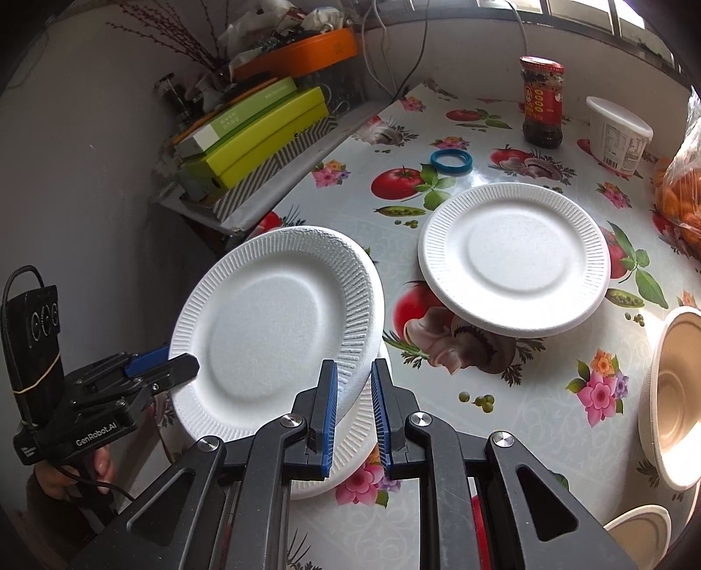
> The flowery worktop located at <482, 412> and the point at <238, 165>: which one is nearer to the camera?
The closer one is the flowery worktop located at <482, 412>.
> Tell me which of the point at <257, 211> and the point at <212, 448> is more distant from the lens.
The point at <257, 211> lies farther out.
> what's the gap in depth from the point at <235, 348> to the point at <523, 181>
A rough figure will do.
Around 72 millimetres deeper.
